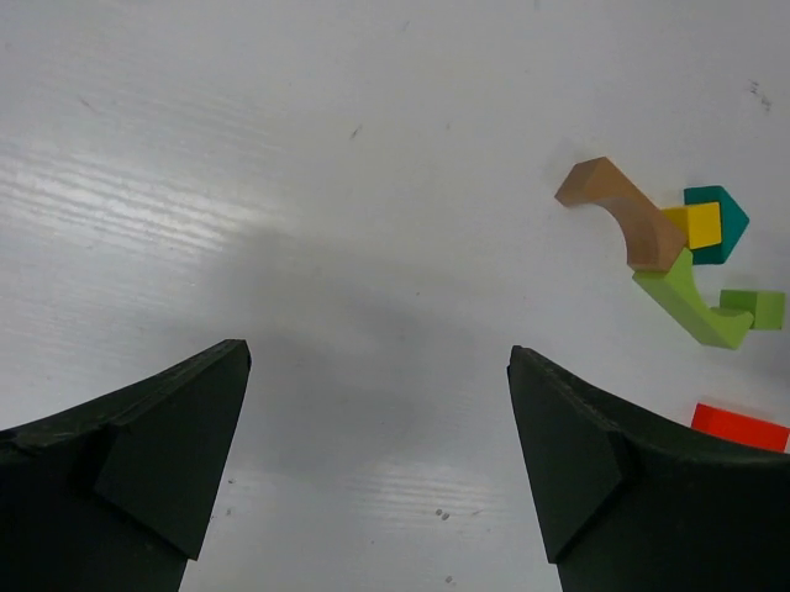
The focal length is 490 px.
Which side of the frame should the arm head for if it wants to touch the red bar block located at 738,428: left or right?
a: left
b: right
b: right
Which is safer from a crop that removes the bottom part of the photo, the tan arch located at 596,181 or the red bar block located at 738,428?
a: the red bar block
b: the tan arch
b: the tan arch
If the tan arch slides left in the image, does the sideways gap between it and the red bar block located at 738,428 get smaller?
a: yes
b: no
b: no
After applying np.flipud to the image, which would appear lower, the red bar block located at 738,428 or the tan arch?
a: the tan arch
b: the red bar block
a: the tan arch
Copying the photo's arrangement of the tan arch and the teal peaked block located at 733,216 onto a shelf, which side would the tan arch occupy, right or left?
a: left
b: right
a: left
